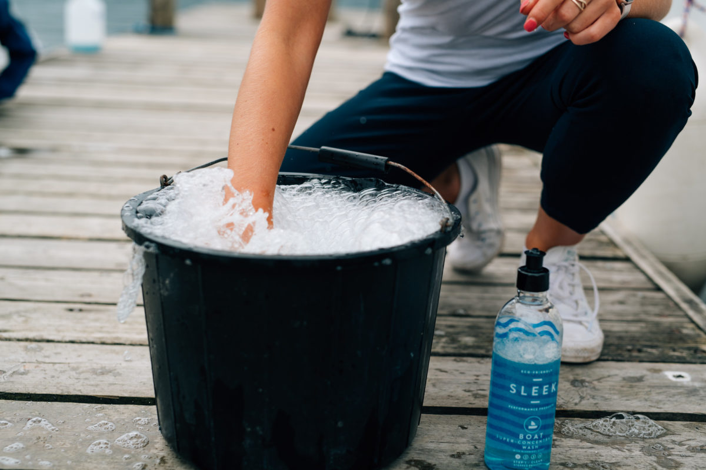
Q: I need to know which of the black bottle cap and the navy blue pants at (533, 112) is farther from the camera. Reply in plain English.
A: Given the black bottle cap and the navy blue pants at (533, 112), the farther one from the lens is the navy blue pants.
Q: Range to the spot at pixel (449, 39) (meters)? Reply in plain English.
A: Looking through the camera, the spot at pixel (449, 39) is about 1.32 m away.
Q: Between the white sneaker at (479, 211) and the spot at pixel (646, 57), which is at greater depth? Reply in plain English.
A: For the white sneaker at (479, 211) versus the spot at pixel (646, 57), the deeper object is the white sneaker at (479, 211).
Q: what depth is the spot at pixel (103, 359) at
(Unit: meters) Reply in plain English.
A: The camera is separated from the spot at pixel (103, 359) by 1.19 m.
Q: What's the distance from my viewpoint to the spot at pixel (669, 372) (meters)? Reply in plain English.
A: Seen from the camera, the spot at pixel (669, 372) lies at a depth of 1.22 m.
